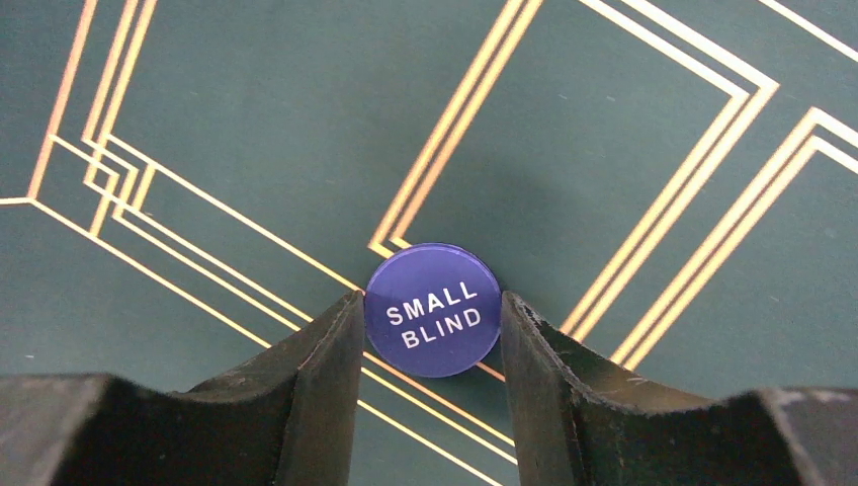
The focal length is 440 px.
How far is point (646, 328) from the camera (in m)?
0.147
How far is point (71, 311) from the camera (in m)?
0.176
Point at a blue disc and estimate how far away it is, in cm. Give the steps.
Position in the image: (433, 291)
Edges: (432, 243), (432, 377)
Apparent span = 377 − 243 = 134 px
True span ≈ 4.6 cm
Distance = focal length × true span ÷ apparent span = 440 × 4.6 ÷ 134 = 15.1 cm
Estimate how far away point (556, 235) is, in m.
0.144
